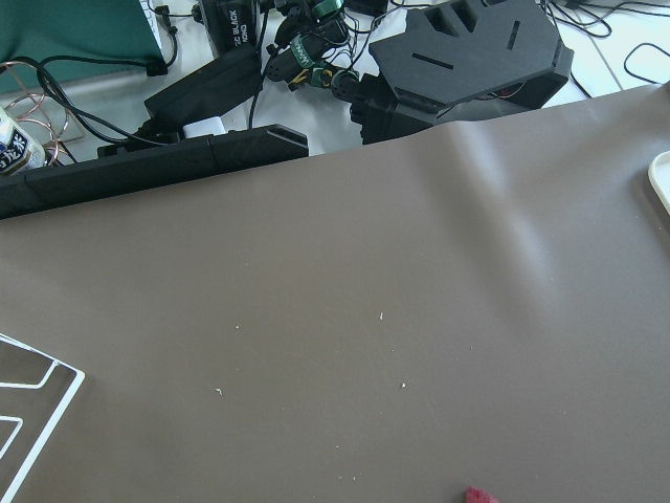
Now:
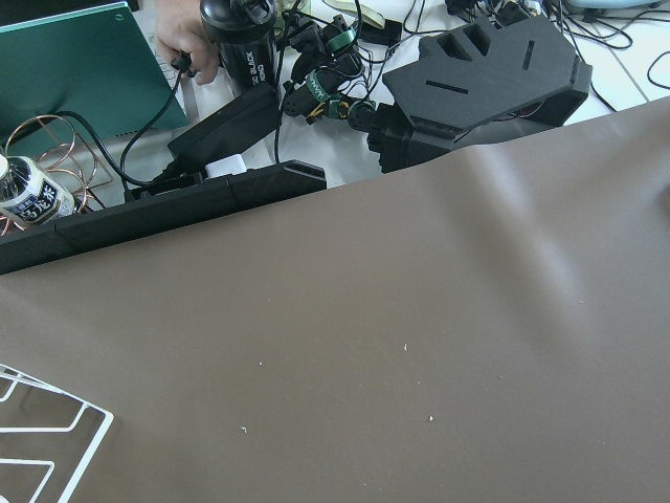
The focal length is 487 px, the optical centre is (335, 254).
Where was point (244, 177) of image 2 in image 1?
[225, 139]
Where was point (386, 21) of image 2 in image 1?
out of view
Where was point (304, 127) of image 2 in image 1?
[285, 93]
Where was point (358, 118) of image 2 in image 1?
[342, 88]
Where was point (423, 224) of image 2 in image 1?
[403, 197]
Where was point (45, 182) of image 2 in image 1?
[15, 131]
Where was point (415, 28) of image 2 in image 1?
[401, 2]
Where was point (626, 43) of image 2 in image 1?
[605, 32]
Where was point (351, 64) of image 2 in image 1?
[337, 31]
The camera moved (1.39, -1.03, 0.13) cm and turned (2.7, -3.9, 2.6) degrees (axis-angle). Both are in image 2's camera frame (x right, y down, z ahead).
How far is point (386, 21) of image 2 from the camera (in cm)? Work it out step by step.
Same point in image 1: out of view, so can't triangulate
Depth ≈ 79.5 cm
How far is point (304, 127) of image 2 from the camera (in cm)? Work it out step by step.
Same point in image 1: (285, 93)
Lens distortion: small
Without the rotation = (285, 93) rotated by (-2.7, 3.9, -2.6) degrees = (312, 120)
Shift in x = 312 − 304 = 8 px, too small to triangulate
Depth ≈ 73.6 cm
